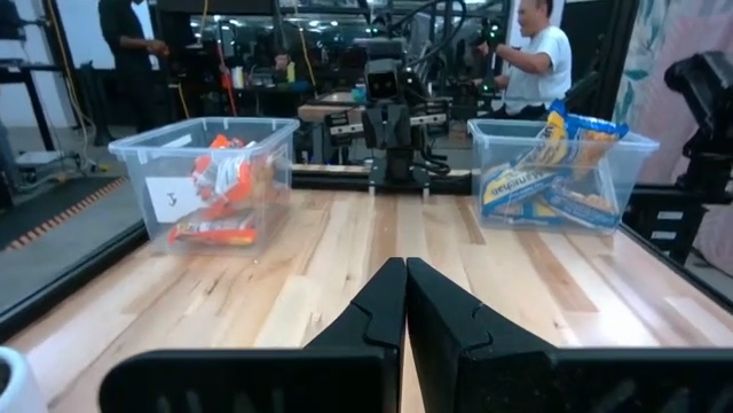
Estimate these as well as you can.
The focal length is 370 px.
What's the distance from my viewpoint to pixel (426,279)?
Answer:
Roughly 8.9 cm
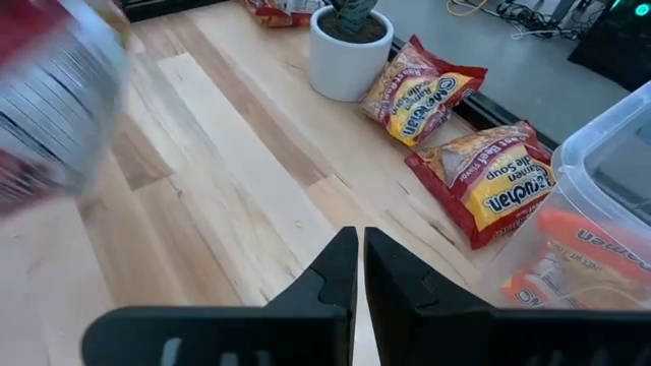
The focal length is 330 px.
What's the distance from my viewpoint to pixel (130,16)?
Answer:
Roughly 48.8 cm
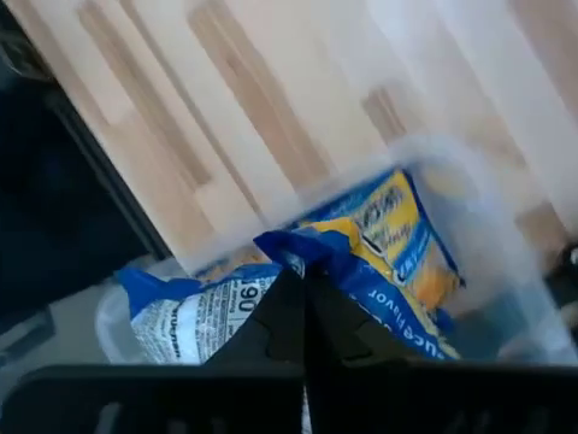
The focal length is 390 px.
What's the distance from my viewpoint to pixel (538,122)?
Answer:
Roughly 32.3 cm
